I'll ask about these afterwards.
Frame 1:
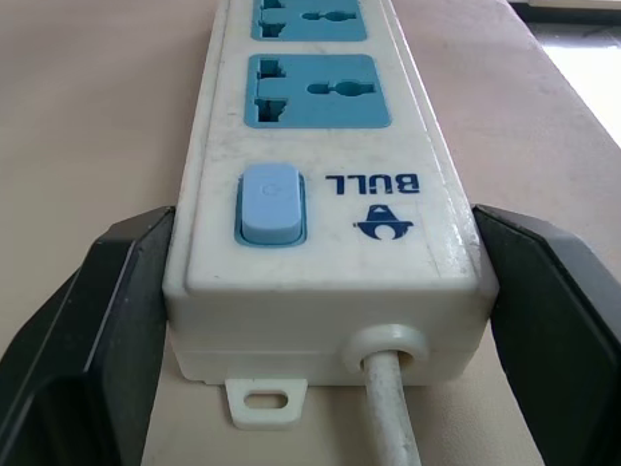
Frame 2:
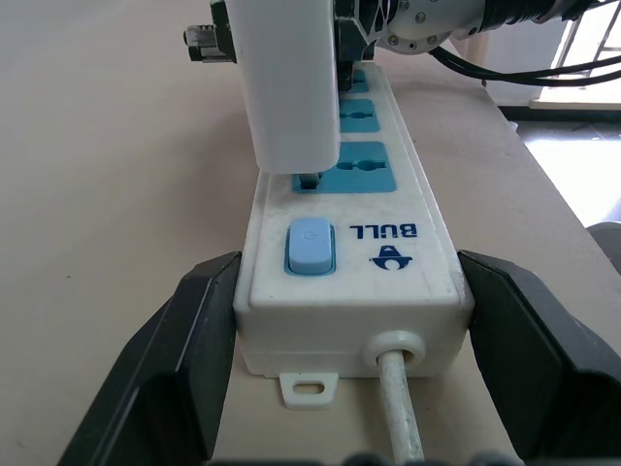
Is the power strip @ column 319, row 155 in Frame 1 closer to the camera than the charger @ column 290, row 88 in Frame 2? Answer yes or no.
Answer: No
